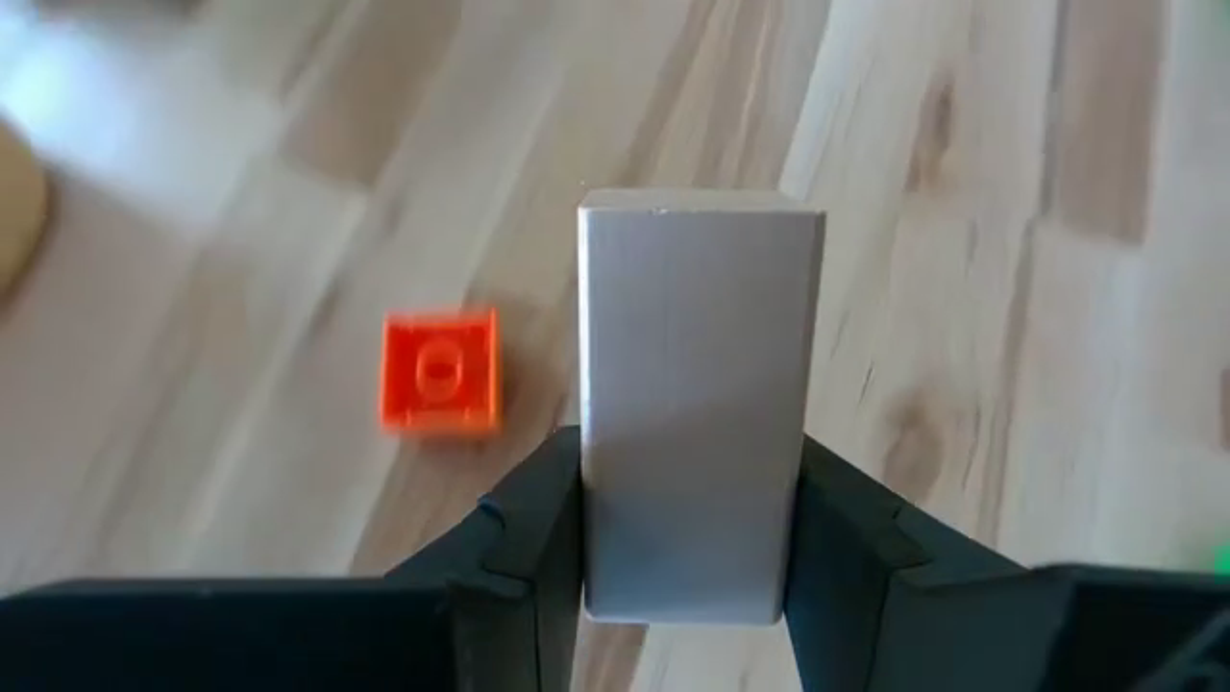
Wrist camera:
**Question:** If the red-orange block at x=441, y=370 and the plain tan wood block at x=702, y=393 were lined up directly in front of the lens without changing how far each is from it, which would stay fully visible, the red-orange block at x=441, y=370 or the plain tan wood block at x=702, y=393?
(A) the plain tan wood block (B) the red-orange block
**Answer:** (A) the plain tan wood block

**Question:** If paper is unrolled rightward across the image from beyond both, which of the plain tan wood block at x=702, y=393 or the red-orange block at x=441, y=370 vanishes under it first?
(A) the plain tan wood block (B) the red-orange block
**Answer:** (B) the red-orange block

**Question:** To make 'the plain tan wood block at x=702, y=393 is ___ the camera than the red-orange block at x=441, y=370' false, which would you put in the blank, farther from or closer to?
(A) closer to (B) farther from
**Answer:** (B) farther from

